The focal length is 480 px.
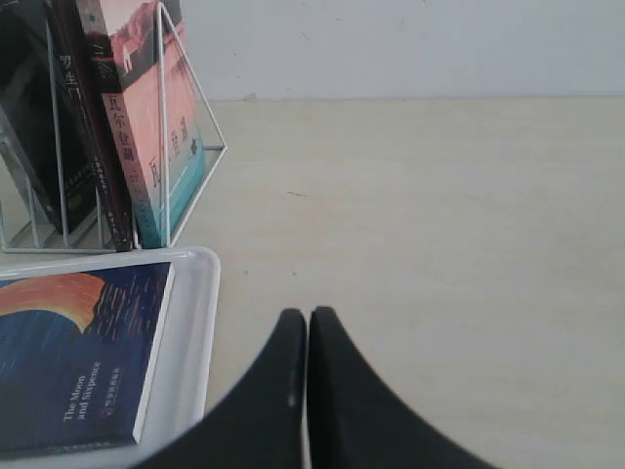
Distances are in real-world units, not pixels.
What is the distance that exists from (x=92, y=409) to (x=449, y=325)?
0.236 metres

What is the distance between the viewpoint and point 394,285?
372mm

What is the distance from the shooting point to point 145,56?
378mm

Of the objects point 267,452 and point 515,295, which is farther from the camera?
point 515,295

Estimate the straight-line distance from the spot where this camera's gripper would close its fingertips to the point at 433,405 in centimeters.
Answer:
20.2

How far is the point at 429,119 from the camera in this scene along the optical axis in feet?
1.954

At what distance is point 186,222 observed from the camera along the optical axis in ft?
1.511

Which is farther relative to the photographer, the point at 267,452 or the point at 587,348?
the point at 587,348

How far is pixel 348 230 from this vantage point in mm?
432

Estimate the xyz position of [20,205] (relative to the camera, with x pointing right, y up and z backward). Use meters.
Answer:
(-0.305, 0.009, -0.511)

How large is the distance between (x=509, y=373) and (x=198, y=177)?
35.5cm

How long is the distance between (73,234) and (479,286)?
0.369 meters

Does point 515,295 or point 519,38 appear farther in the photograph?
point 519,38

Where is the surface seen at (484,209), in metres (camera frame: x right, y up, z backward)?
(0.159, 0.004, -0.440)

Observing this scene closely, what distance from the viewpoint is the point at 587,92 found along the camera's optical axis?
0.610 m

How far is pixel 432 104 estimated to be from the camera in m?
0.632

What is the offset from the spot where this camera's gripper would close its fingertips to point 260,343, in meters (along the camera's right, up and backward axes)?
(-0.035, -0.059, -0.217)

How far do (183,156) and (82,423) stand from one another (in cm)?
25.8

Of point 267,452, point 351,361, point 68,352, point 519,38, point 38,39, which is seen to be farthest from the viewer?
point 519,38

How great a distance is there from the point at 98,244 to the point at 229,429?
16.62 inches

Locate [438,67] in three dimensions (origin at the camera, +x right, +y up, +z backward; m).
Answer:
(0.165, 0.188, -0.621)

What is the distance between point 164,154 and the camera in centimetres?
41.7

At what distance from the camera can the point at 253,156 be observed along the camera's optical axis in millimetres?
557

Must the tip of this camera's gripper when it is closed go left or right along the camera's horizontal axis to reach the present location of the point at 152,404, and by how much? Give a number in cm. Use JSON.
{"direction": "left", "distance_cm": 9.8}

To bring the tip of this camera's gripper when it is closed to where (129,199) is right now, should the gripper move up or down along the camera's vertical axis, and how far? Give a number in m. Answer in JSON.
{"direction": "up", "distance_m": 0.044}

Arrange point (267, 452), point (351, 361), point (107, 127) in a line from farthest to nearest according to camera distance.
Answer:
point (107, 127) > point (351, 361) > point (267, 452)

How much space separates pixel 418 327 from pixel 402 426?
278 millimetres
